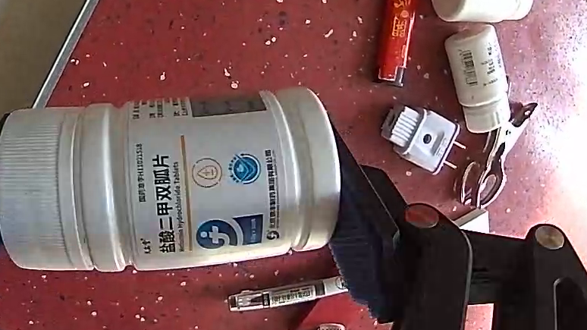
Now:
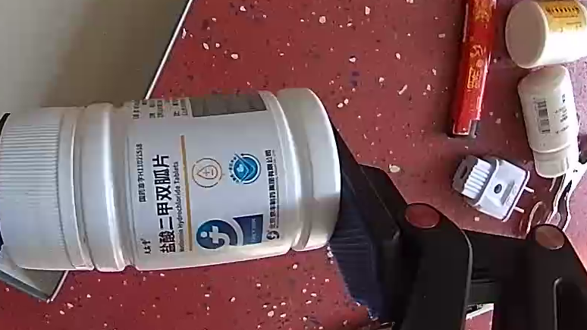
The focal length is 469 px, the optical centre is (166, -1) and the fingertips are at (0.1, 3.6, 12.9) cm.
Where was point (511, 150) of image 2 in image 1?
[440, 104]
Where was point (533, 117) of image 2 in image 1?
[460, 70]
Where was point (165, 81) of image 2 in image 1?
[104, 8]
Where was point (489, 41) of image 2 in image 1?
out of view
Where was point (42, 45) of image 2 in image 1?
out of view
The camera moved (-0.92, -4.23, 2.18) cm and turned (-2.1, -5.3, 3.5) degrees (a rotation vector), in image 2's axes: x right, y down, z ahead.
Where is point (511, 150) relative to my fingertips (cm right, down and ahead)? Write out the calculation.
In image 1: (440, 104)
Lens distortion: too large to triangulate
Depth by eye ≈ 20.8 cm
Right of the camera ≈ 20.1 cm
Down from the camera ≈ 8.9 cm
From the fingertips = (right, down, depth) - fingertips = (20.1, 8.9, 20.8) - (0.1, 3.6, 12.9) = (20.0, 5.3, 7.9) cm
Between the fingers? no
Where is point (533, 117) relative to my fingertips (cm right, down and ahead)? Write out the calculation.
In image 1: (460, 70)
Lens distortion: too large to triangulate
Depth by eye ≈ 19.0 cm
Right of the camera ≈ 19.9 cm
Down from the camera ≈ 6.4 cm
From the fingertips = (right, down, depth) - fingertips = (19.9, 6.4, 19.0) - (0.1, 3.6, 12.9) = (19.8, 2.8, 6.1) cm
Between the fingers? no
